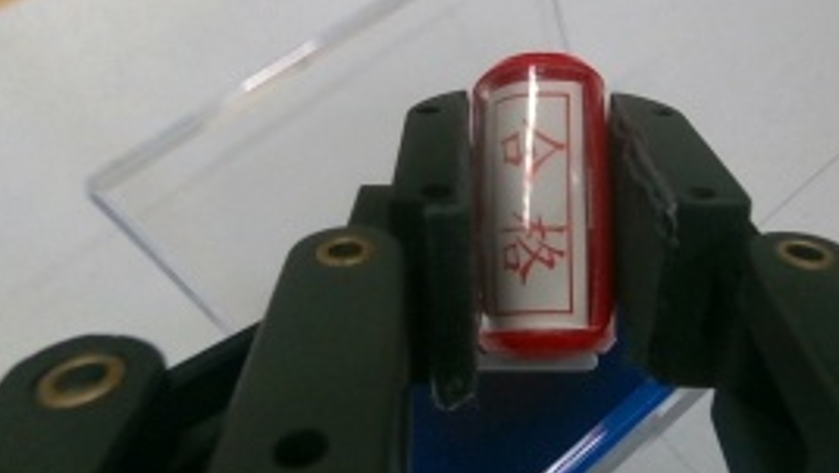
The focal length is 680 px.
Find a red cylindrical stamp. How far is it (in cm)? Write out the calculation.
Position in the image: (540, 95)
Endpoints: (537, 54), (547, 354)
Size in pixels = sqrt((547 - 537)^2 + (354 - 54)^2) = 300 px
Real size ≈ 4.7 cm
Depth = focal length * real size / size in pixels = 680 * 4.7 / 300 = 10.7 cm
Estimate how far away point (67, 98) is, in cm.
28.6
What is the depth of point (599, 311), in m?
0.103
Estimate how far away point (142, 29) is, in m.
0.301
